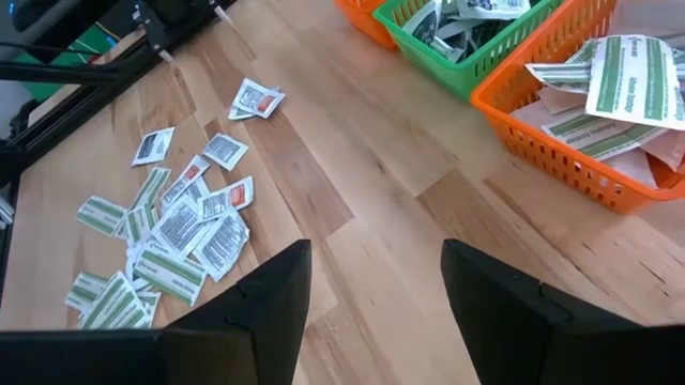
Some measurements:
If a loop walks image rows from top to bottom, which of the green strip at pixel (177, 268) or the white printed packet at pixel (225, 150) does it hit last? The green strip.
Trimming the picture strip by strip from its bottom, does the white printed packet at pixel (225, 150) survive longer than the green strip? Yes.
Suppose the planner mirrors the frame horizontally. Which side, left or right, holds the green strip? Right.
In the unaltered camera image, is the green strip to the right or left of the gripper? Left.
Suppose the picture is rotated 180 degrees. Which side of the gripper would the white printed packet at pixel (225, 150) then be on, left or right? Right.
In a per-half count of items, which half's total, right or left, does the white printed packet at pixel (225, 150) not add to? Right.
